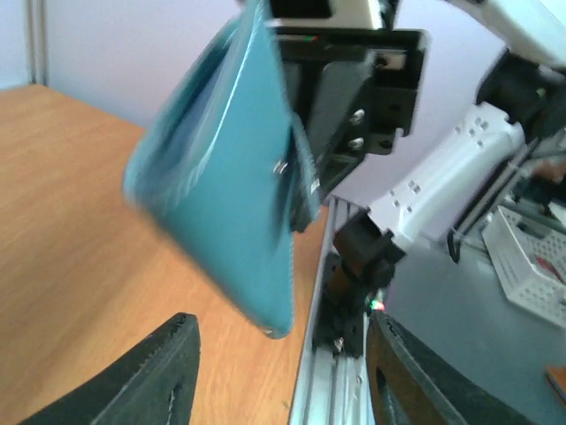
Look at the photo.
Can you tell me whether the holder near (230,177) or the spot at (517,340) is closer to the camera?
holder near (230,177)
In the actual world, the holder near (230,177) is how far from the spot at (383,182)? Answer in inches. Roughly is fine.
28
farther from camera: the spot at (277,255) than the spot at (153,194)? Yes or no?
yes
Okay, how far behind the spot at (224,185) does the spot at (383,182) sit? Answer in inches. Roughly is fine.
27
Give me the direct distance from the spot at (201,172) to the spot at (517,340). Answer in inches. Roughly is fine.
29
distance from the spot at (224,185) to the spot at (401,81)? Answer in inches. Roughly is fine.
5
Quick one: the spot at (401,81) nearer the lens than the spot at (201,172)? Yes or no?
no
Distance, the spot at (277,255) to the spot at (153,194)? Answer in inches. Roughly is fine.
3
